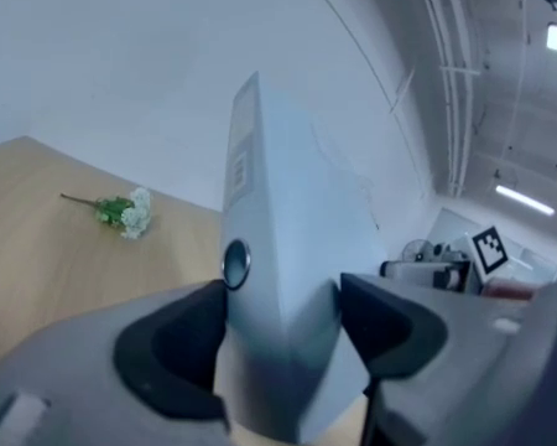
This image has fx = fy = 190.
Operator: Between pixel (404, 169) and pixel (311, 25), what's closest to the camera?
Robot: Pixel (311, 25) is in front.
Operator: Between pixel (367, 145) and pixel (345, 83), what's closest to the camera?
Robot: Pixel (345, 83) is in front.
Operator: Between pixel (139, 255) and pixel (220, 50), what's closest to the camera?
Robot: Pixel (139, 255) is in front.
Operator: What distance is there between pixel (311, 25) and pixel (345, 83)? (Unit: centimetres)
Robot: I'd say 43.4 cm.
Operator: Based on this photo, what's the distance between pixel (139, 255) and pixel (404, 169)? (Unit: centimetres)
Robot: I get 261.7 cm.
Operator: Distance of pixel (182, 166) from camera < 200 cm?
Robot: yes
